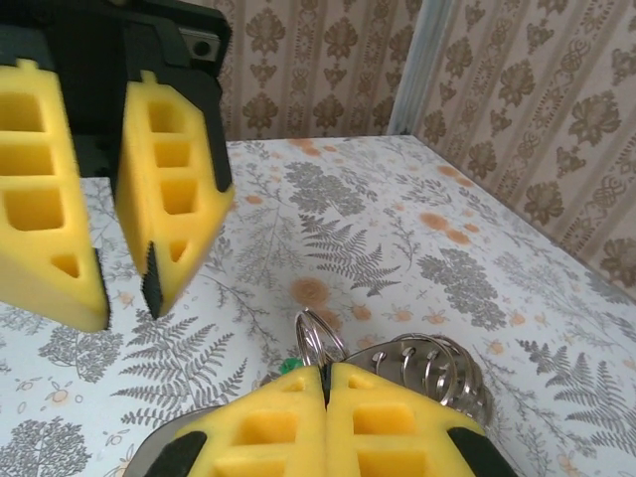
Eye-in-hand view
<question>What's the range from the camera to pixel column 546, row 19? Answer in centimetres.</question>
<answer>It's 56 centimetres away.</answer>
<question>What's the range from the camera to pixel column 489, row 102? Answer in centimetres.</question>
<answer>It's 67 centimetres away.</answer>
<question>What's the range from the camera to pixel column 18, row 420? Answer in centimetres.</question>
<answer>It's 26 centimetres away.</answer>
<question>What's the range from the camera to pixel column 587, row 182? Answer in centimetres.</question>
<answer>It's 54 centimetres away.</answer>
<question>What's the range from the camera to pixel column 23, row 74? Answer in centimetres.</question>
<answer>It's 9 centimetres away.</answer>
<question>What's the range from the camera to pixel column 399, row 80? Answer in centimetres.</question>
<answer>It's 81 centimetres away.</answer>
